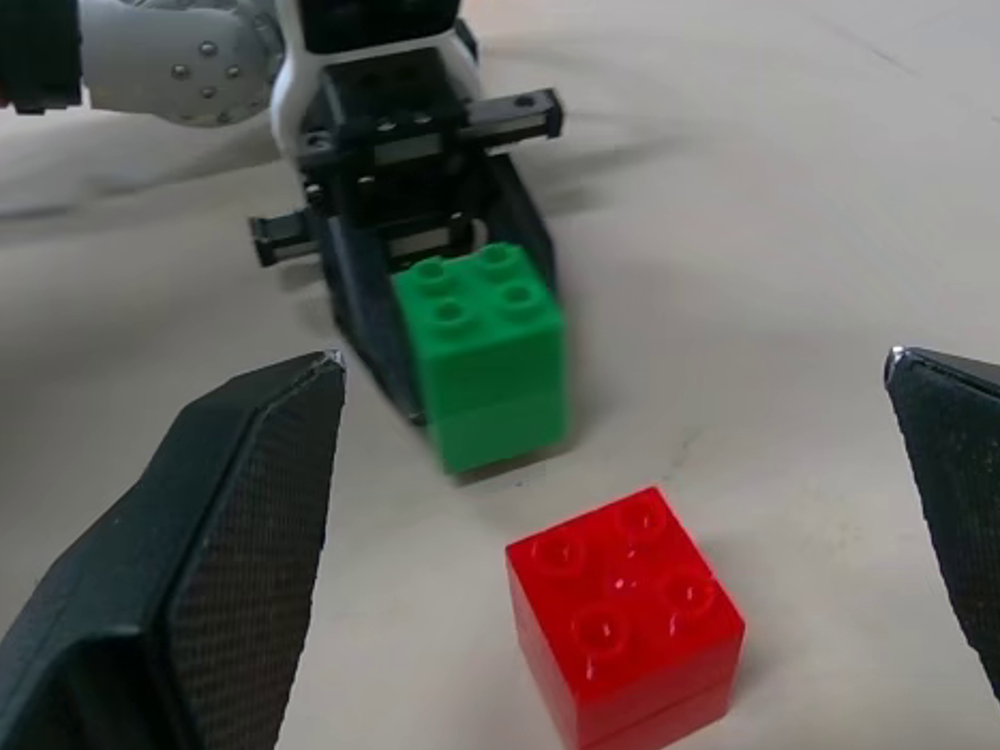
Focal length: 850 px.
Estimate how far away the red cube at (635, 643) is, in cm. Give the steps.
Physical size ≈ 4.4 cm
Edges: (579, 515), (679, 740)
Apparent size = sqrt((679 - 579)^2 + (740 - 515)^2) = 246 px
Depth = focal length * physical size / apparent size = 850 * 4.4 / 246 = 15.2 cm
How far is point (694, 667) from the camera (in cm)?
14.2
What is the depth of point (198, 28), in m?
0.27
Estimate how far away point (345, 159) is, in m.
0.23
